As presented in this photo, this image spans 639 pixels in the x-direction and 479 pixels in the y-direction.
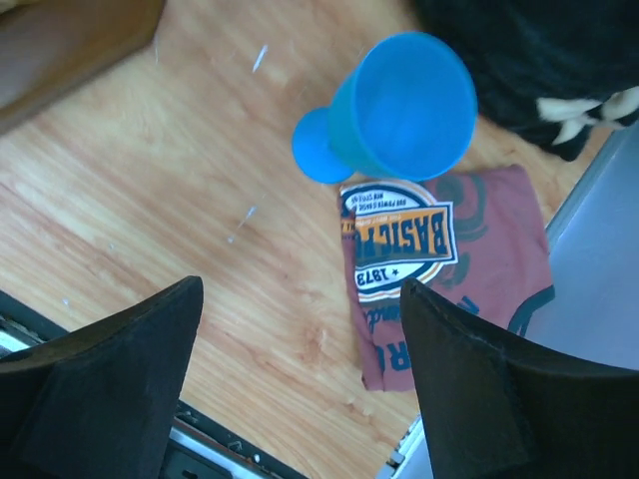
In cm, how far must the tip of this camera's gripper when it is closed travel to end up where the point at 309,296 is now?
24.6

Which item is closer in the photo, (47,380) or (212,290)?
(47,380)

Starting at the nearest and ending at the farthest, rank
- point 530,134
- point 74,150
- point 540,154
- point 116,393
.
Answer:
point 116,393
point 74,150
point 530,134
point 540,154

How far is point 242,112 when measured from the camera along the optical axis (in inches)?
14.15

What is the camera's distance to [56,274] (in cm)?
32.4

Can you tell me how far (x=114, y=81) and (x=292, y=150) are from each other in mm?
163

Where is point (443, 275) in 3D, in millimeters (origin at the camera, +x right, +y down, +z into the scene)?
(129, 40, 394)

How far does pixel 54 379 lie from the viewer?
64mm

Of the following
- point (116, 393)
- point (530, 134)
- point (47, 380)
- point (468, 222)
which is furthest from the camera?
point (530, 134)

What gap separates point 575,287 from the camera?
442 millimetres

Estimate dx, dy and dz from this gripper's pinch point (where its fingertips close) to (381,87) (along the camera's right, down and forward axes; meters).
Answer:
(0.054, -0.129, 0.135)

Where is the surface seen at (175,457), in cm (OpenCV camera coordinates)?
(-13.0, 20.4, 35.5)

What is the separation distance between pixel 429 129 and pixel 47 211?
1.021 ft

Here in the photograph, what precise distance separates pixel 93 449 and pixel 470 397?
3.06 inches

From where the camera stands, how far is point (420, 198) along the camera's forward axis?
386 mm

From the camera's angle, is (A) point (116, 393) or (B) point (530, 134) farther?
(B) point (530, 134)

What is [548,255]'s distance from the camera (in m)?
0.439

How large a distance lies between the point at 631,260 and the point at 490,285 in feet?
0.508

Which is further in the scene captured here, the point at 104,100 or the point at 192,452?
the point at 192,452

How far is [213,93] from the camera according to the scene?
0.351 m

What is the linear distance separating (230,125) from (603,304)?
1.392ft

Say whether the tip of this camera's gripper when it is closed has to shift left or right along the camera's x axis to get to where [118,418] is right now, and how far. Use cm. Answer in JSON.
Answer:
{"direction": "left", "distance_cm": 3.7}

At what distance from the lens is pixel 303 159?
0.376m

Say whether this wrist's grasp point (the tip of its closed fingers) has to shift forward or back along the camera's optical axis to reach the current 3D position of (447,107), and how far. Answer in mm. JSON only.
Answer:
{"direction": "forward", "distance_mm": 105}

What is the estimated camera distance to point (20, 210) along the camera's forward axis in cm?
31.3

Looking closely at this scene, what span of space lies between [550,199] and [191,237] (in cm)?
42.2

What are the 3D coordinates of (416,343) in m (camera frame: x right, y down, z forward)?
(0.032, 0.034, 0.124)
